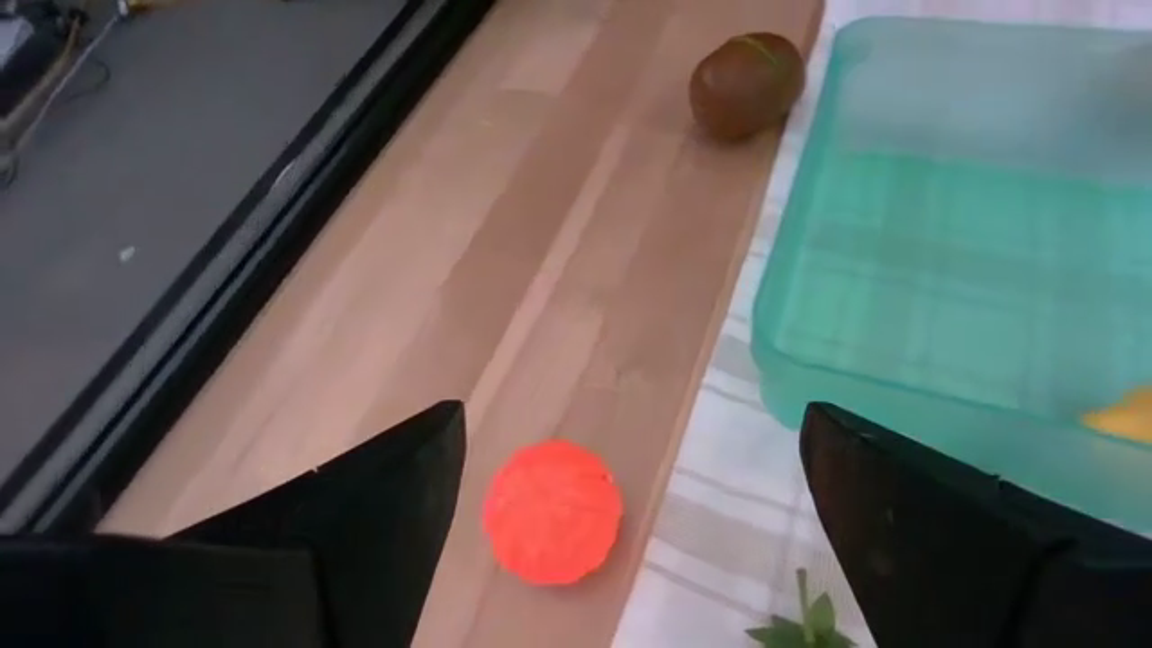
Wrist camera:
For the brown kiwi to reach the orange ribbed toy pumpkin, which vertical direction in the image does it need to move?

down

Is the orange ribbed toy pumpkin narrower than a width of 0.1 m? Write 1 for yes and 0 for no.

1

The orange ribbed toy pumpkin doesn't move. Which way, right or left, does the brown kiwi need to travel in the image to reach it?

left

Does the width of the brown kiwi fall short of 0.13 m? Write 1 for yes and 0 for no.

1

